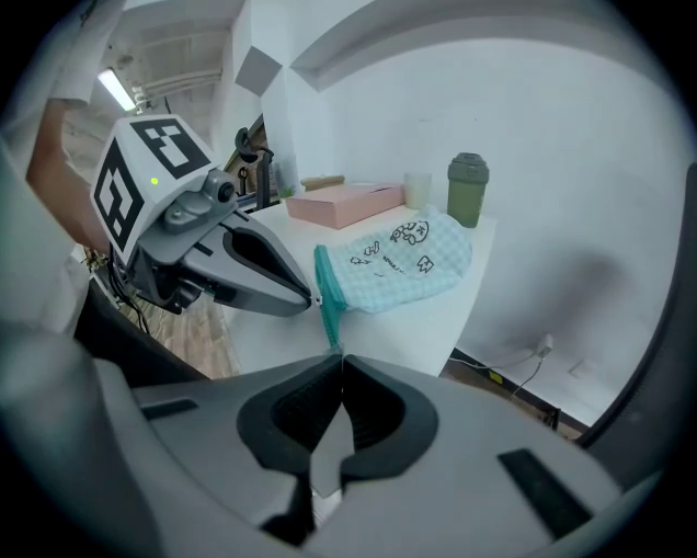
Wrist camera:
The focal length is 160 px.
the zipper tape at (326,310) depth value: 147 millimetres
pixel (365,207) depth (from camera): 378 millimetres
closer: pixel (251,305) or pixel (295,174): pixel (251,305)
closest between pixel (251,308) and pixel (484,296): pixel (251,308)
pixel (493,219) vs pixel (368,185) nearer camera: pixel (493,219)
